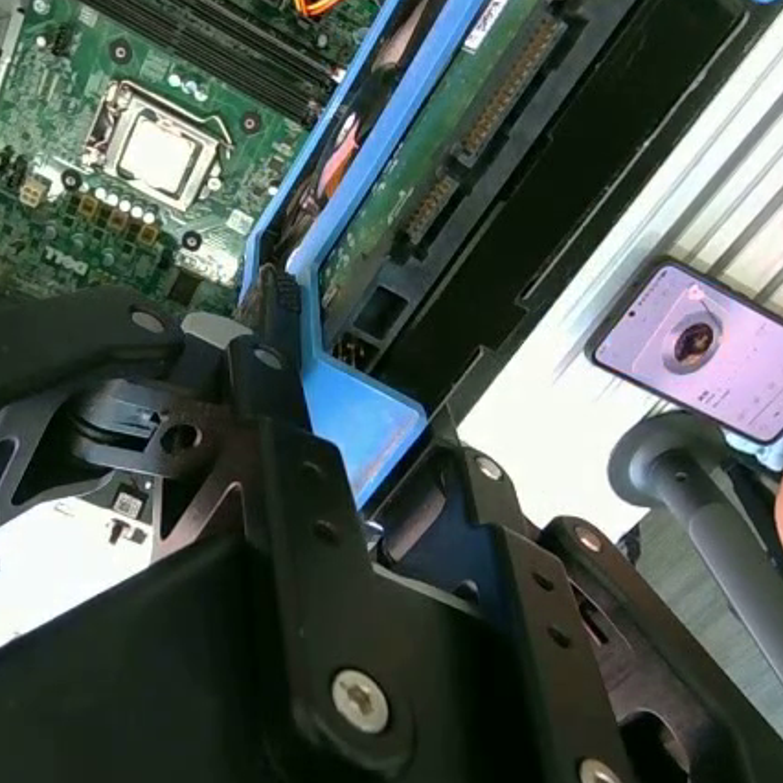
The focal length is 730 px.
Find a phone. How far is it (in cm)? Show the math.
Pixel: (682, 337)
Edges: (689, 408), (748, 300)
Size in pixels = √((748 - 689)² + (408 - 300)²) = 123 px
True size ≈ 7.9 cm
Depth = focal length × true size / size in pixels = 730 × 7.9 / 123 = 46.9 cm
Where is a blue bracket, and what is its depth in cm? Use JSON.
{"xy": [372, 421], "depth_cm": 13.0}
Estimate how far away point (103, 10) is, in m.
0.359
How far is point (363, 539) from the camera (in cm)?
8.3
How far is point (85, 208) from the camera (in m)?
0.409
